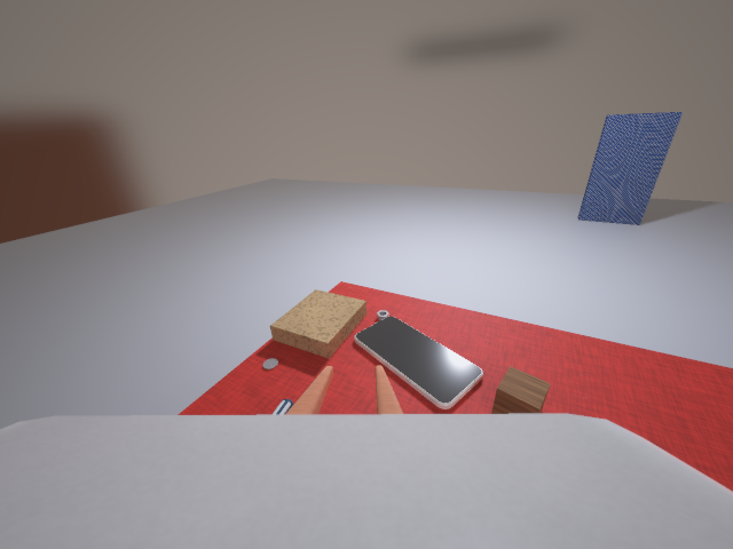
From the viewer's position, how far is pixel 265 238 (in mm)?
2817

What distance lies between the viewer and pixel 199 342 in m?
1.48

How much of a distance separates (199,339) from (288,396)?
141.2 centimetres

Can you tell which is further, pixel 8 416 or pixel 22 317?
pixel 22 317

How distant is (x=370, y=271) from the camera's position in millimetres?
2099

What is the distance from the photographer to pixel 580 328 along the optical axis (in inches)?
57.05

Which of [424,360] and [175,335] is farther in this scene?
[175,335]

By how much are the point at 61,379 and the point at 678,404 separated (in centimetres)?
193.8

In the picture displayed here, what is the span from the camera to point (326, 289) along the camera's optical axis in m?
1.90

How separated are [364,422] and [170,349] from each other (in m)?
1.73

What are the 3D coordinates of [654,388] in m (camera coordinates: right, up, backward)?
(0.301, -0.119, -0.314)

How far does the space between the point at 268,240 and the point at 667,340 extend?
271.7 cm

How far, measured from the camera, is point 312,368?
1.184ft

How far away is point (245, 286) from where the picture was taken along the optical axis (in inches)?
78.10

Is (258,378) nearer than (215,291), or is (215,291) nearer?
(258,378)

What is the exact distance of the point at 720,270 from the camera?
6.222ft

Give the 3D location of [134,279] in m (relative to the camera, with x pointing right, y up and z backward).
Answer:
(-1.656, -0.037, -2.150)
